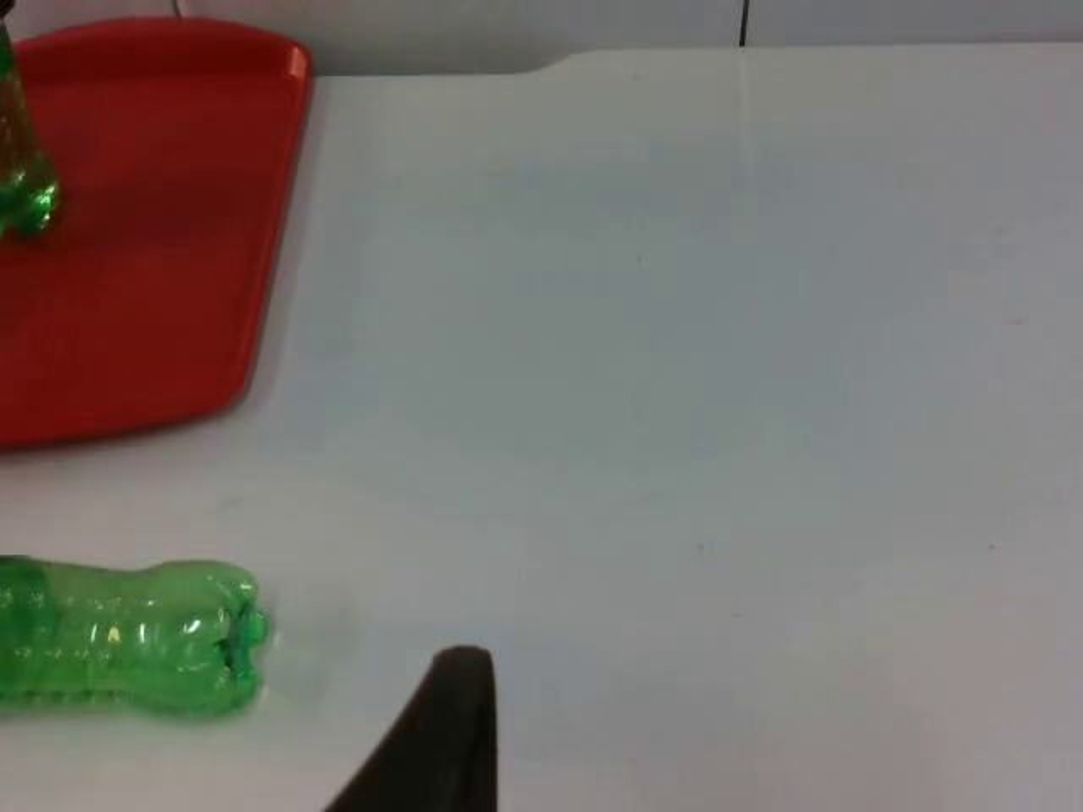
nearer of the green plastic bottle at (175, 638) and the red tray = The green plastic bottle.
